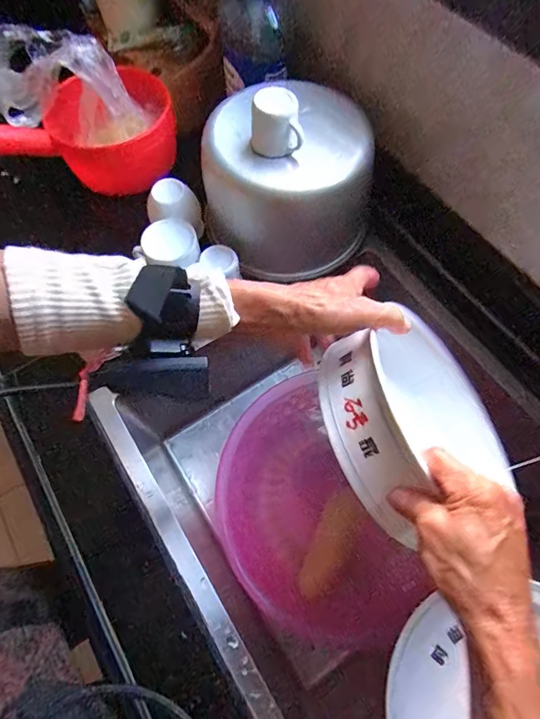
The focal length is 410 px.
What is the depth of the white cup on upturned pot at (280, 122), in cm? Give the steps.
Edges: (276, 85), (276, 158)
Actual size ≈ 8.3 cm
Size in the image = 158 - 85 = 73 px
Depth = focal length × actual size / size in the image = 410 × 8.3 / 73 = 46.6 cm
